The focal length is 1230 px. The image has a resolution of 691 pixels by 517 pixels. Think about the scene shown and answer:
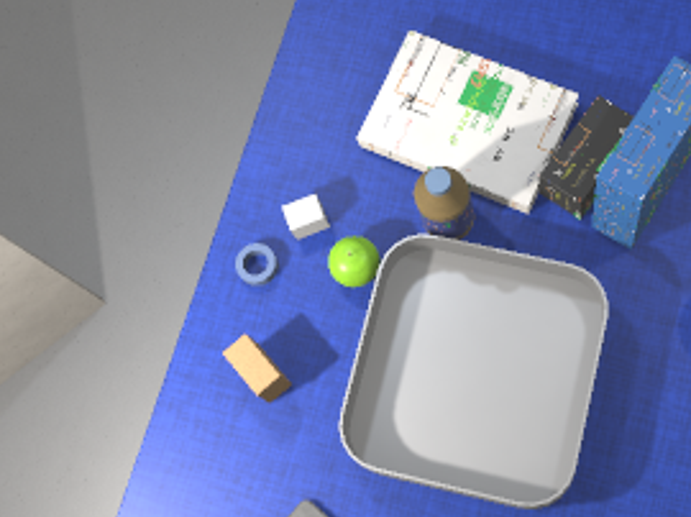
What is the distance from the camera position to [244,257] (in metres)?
1.555

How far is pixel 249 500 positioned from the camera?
149.4 cm

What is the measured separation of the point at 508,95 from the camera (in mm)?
1541

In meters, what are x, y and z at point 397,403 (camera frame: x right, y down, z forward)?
(0.064, 0.174, 1.492)

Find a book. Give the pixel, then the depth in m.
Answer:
(469, 119), 1.542 m

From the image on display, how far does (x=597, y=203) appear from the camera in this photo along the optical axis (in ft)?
4.627

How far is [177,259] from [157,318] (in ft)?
0.389

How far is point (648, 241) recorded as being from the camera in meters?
1.495

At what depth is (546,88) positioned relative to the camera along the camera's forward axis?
5.038ft

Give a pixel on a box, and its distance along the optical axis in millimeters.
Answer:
(257, 369), 1463 millimeters

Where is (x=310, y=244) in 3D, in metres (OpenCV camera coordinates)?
(-0.043, -0.018, 1.565)

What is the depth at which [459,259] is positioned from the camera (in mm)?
1525

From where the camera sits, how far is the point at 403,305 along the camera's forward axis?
152.2cm
